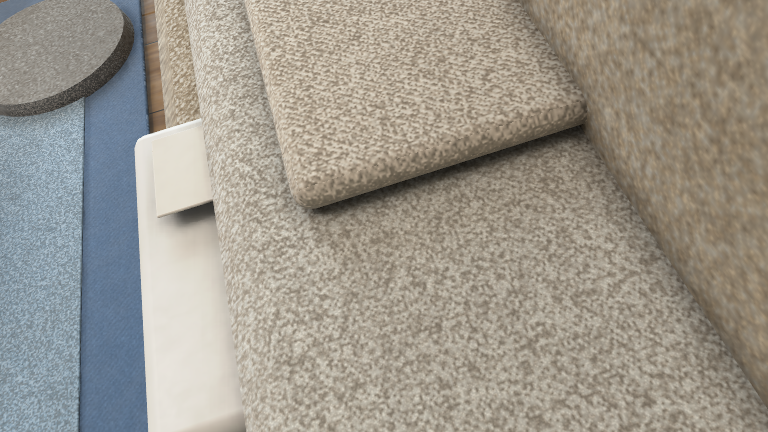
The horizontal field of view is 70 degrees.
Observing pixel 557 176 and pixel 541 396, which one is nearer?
pixel 541 396

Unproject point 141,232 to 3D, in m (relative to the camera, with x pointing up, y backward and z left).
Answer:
(-0.019, -0.643, 0.283)

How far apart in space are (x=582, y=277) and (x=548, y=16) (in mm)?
266

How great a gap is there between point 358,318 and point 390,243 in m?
0.079

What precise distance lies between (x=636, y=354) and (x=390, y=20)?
42.9 cm

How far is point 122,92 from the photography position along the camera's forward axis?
1437 millimetres

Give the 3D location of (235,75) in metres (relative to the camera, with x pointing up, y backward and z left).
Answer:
(0.171, -0.671, 0.181)

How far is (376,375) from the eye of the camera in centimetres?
45.5

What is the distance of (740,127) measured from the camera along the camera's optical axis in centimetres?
34.3

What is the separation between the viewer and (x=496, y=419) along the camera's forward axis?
425 millimetres

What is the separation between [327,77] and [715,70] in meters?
0.368

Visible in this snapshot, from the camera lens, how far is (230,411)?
516mm

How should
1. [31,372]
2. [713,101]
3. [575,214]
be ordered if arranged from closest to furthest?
[713,101], [575,214], [31,372]

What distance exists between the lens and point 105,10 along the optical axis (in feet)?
5.145

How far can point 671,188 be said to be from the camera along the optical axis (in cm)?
43.8

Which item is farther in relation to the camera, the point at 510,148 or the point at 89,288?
the point at 89,288

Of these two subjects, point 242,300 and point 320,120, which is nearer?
point 242,300

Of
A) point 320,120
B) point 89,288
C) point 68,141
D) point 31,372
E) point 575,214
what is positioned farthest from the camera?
point 68,141

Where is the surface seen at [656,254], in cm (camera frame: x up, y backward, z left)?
(-3.4, -48.0, -23.8)

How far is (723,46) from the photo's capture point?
336 mm

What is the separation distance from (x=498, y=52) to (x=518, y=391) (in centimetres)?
34.2

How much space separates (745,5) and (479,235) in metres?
0.270

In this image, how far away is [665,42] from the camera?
0.389 metres
